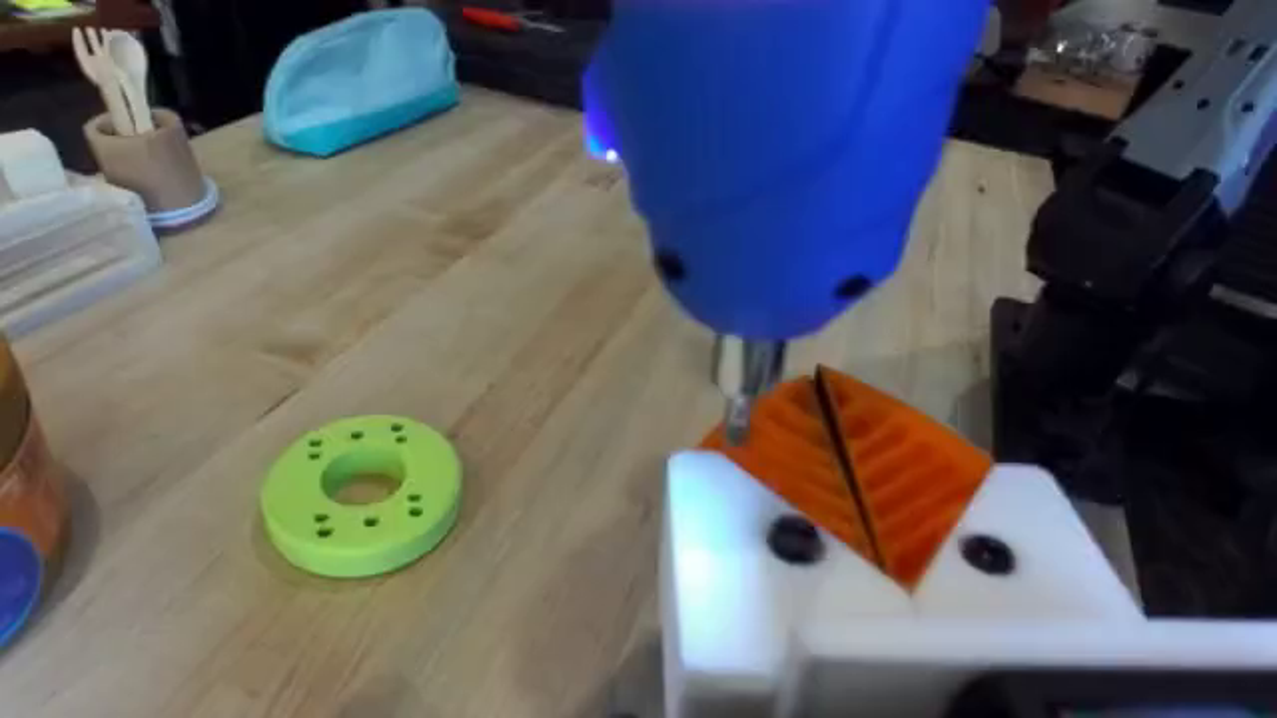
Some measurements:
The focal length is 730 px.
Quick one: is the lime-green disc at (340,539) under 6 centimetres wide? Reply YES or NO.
NO
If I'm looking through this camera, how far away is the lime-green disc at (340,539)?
310 millimetres
